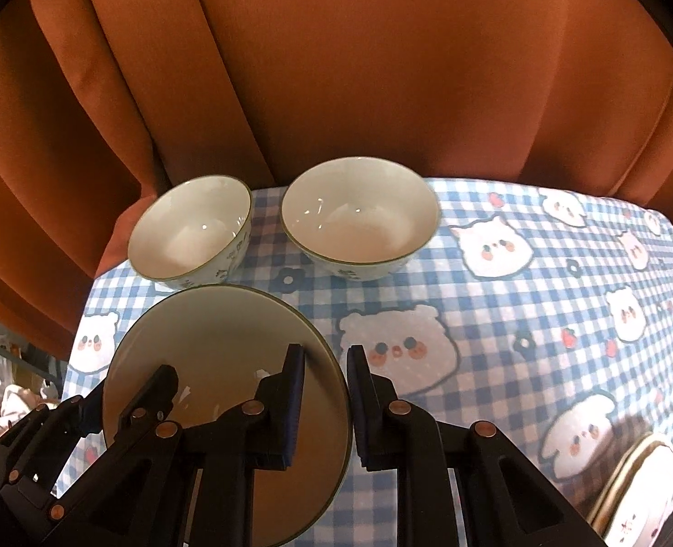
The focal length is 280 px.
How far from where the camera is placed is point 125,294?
0.257 metres

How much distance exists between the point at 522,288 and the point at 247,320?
0.854 ft

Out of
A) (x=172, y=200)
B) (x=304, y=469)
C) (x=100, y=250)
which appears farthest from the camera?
(x=100, y=250)

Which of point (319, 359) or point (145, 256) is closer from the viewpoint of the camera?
point (319, 359)

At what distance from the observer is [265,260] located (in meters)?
0.272

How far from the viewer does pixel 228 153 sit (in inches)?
10.58

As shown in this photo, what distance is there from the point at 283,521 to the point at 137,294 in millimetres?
283

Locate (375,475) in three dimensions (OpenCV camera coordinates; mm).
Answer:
(30, 144, 163)

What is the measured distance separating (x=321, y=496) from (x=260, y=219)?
0.909ft

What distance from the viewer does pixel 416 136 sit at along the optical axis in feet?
0.917

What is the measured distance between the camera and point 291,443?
0.065 metres

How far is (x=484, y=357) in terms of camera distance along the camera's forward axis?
0.207 metres

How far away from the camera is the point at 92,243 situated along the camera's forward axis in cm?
30.4

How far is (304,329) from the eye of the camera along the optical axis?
108mm

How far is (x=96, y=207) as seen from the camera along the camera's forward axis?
0.292 metres

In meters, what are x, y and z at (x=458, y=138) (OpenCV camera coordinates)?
(0.143, -0.158, 0.278)

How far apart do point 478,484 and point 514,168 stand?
0.389 metres

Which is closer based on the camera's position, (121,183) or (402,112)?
(402,112)

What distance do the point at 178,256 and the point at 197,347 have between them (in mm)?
162

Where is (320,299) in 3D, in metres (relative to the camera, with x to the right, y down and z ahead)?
(-0.014, 0.023, 0.245)

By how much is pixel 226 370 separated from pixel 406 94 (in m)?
0.280

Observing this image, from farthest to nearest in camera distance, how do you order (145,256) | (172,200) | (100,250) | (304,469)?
(100,250)
(172,200)
(145,256)
(304,469)

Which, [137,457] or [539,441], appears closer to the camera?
[137,457]
